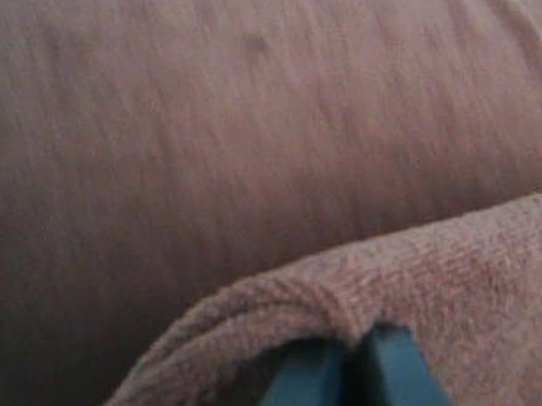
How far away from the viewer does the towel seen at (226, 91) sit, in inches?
11.2 in
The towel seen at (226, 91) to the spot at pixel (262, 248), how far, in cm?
5.3 cm
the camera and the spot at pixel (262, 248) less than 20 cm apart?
no
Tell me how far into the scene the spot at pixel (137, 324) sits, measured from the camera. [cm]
24.5 cm
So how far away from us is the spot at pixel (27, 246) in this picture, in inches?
9.4 in
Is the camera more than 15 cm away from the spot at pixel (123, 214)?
yes
